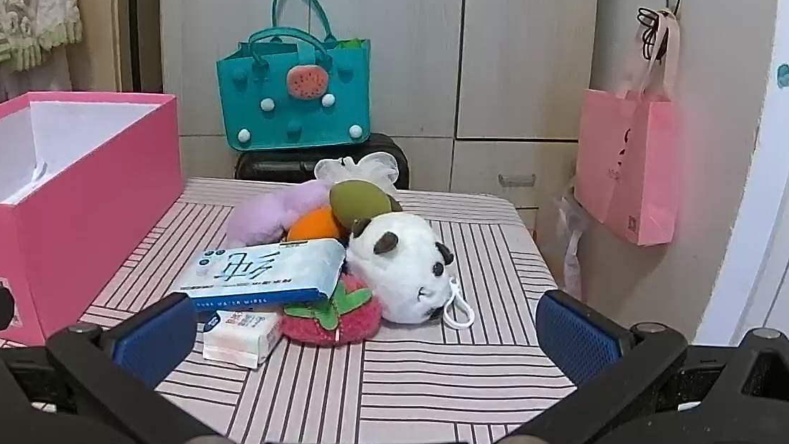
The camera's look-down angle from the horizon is 25°.
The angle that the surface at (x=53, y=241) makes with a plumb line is 1°.
